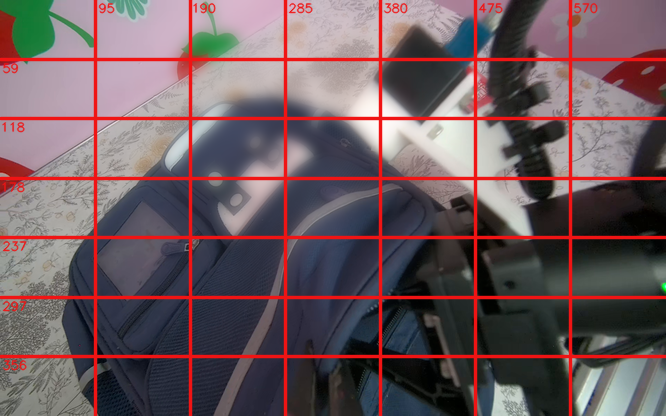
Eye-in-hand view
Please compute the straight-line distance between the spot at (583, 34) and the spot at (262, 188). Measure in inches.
25.4
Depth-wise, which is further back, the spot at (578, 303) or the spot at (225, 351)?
spot at (225, 351)
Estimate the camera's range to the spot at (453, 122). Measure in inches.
3.8
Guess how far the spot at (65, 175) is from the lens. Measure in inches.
14.8
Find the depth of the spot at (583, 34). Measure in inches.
16.9
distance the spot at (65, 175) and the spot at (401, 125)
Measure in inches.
20.9
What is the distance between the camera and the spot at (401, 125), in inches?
3.8
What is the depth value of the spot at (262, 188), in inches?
9.2
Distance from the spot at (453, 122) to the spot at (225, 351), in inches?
7.6
